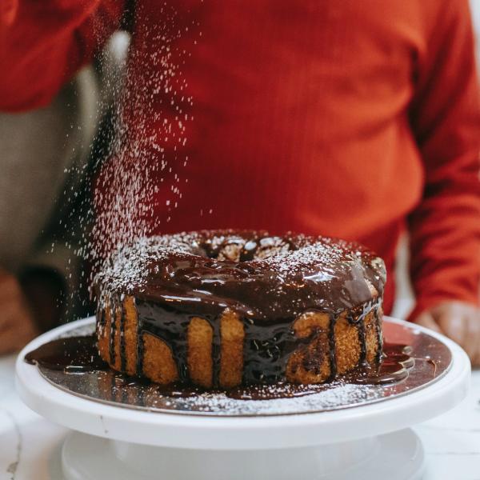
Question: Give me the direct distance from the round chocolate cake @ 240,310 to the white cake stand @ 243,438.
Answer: 99 millimeters.

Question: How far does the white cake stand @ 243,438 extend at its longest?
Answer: 256 millimeters.

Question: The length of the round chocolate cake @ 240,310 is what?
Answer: 182 millimeters.

